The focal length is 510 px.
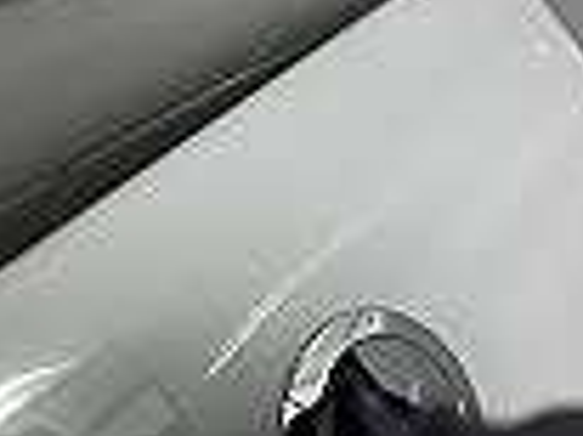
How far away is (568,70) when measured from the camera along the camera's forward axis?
0.775 ft

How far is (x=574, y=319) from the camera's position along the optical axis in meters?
0.171

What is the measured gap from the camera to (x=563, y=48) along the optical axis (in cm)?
23.6

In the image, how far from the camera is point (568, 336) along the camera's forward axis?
0.550 feet

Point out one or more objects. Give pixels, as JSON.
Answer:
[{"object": "chrome-ringed flush button", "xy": [393, 348]}]
